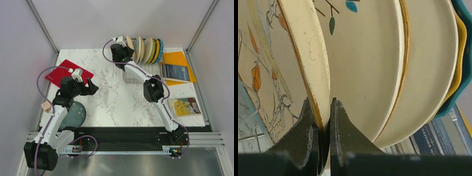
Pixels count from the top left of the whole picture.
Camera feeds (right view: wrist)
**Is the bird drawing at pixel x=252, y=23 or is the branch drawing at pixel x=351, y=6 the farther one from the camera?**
Between the bird drawing at pixel x=252, y=23 and the branch drawing at pixel x=351, y=6, the more distant from the lens is the branch drawing.

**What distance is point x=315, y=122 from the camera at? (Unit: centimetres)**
The camera sees point x=315, y=122 at a depth of 10.5 cm.

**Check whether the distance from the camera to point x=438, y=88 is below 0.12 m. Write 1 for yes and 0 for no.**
0

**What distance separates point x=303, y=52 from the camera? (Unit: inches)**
From the lens, point x=303, y=52 is about 3.9 in away.

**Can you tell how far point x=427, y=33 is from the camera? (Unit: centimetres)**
From where the picture was taken, point x=427, y=33 is about 23.3 cm away.

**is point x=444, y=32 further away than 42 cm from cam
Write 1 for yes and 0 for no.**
0

